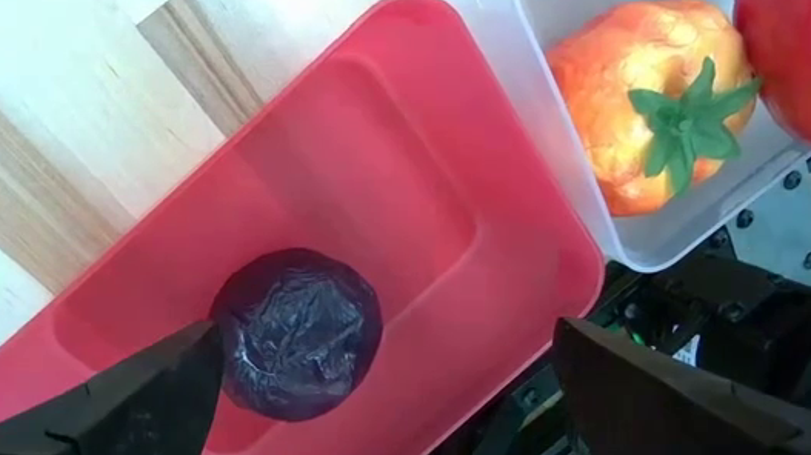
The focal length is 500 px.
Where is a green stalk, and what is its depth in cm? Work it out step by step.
Position in the image: (645, 108)
Endpoints: (649, 145), (753, 99)
Apparent size = √((753 − 649)² + (145 − 99)²) = 114 px
Actual size ≈ 3.9 cm
Depth = focal length × actual size ÷ apparent size = 500 × 3.9 ÷ 114 = 17.1 cm
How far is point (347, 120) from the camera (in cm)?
19.9
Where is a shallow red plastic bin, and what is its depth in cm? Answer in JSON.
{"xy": [422, 169], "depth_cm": 21.4}
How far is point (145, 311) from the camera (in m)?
0.20
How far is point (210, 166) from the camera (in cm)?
19.0
